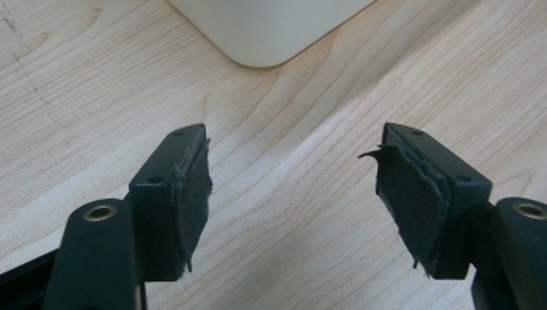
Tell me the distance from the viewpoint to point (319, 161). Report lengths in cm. 16.5
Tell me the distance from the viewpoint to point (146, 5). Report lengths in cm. 21.1
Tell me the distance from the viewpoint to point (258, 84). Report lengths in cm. 18.5
